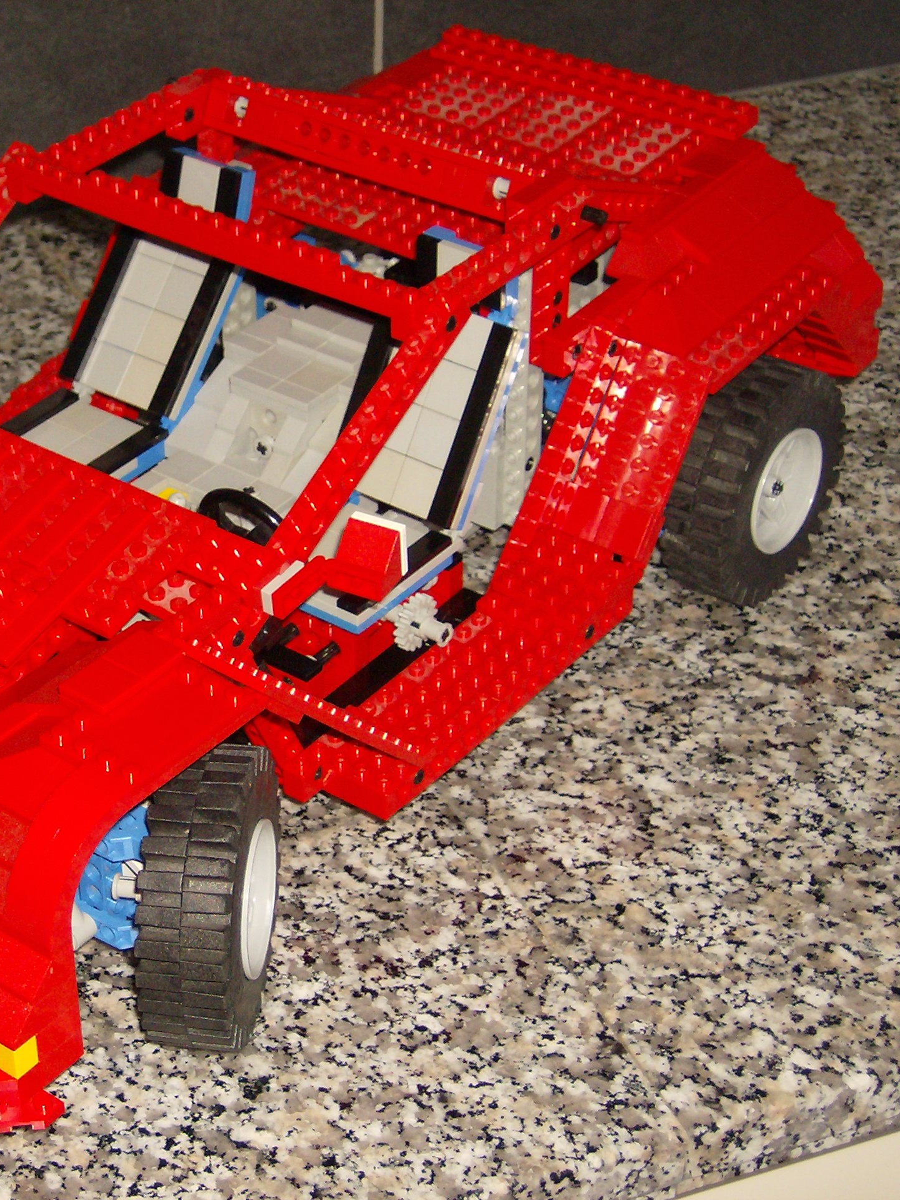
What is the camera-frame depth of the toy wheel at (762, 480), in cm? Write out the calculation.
Edges: (799, 366), (712, 594)
Physical size parallel to the image plane ≈ 8.3 cm
Apparent size = √((799 − 712)² + (594 − 366)²) = 244 px
Focal length ≈ 2600 px
Distance from the camera = focal length × physical size ÷ apparent size = 2600 × 8.3 ÷ 244 = 88.4 cm
